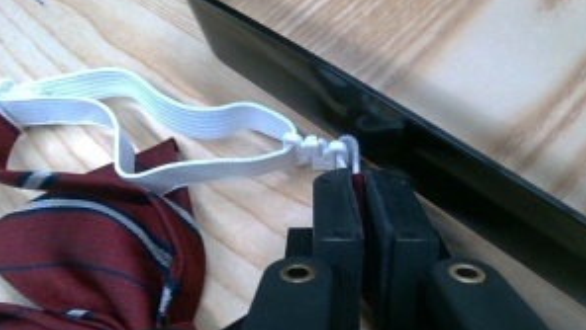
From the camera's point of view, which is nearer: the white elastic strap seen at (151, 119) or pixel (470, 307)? pixel (470, 307)
